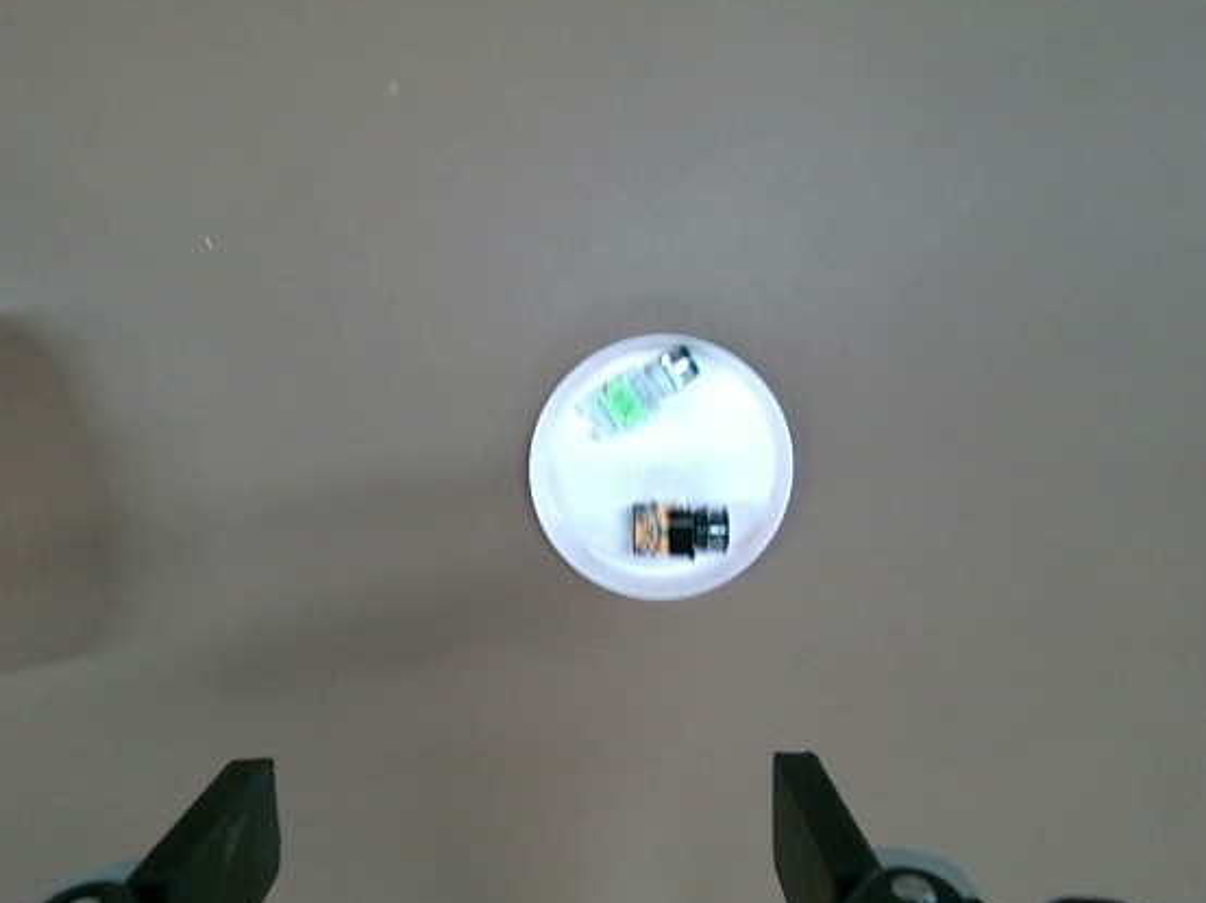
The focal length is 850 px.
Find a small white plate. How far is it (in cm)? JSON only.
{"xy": [749, 462], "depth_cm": 60.3}
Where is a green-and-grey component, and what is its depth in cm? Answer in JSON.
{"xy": [634, 403], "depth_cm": 56.9}
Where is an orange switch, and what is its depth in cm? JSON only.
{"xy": [673, 532], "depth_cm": 60.1}
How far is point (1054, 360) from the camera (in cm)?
59.4
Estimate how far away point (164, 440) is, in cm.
60.2
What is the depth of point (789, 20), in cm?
56.1
